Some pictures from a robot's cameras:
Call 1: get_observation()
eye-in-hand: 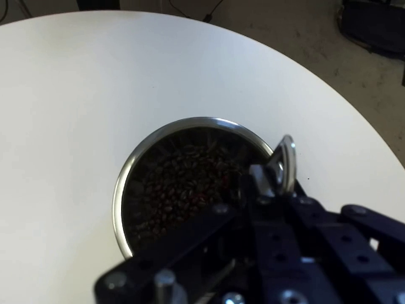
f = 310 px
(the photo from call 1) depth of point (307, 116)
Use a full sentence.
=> The depth of point (307, 116) is 46.3cm.
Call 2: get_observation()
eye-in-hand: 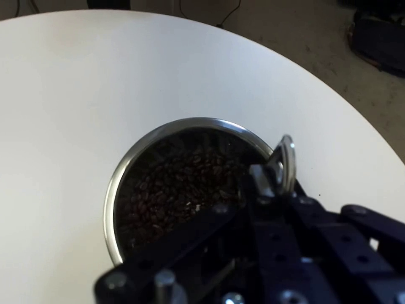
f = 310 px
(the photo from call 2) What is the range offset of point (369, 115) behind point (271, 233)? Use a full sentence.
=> Depth-wise, point (369, 115) exceeds point (271, 233) by 126.7cm.
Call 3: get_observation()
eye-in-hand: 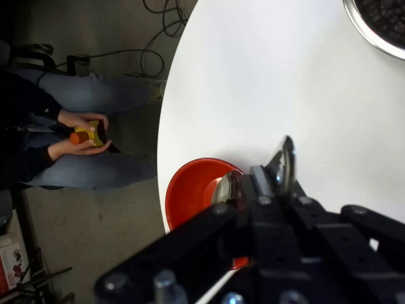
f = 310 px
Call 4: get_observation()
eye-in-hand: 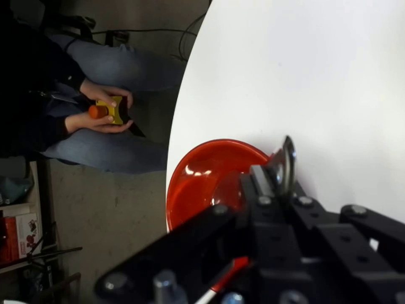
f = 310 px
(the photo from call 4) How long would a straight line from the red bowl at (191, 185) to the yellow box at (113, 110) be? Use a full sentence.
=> The vector from the red bowl at (191, 185) to the yellow box at (113, 110) has a length of 55.7cm.
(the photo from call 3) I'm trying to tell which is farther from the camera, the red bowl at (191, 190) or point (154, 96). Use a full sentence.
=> Given the red bowl at (191, 190) and point (154, 96), the farther one from the lens is point (154, 96).
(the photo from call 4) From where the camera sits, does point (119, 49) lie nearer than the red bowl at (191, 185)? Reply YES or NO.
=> NO
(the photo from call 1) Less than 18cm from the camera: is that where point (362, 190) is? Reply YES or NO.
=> NO
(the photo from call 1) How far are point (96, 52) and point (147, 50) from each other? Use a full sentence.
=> The estimated distance from point (147, 50) to point (96, 52) is 6.8cm.
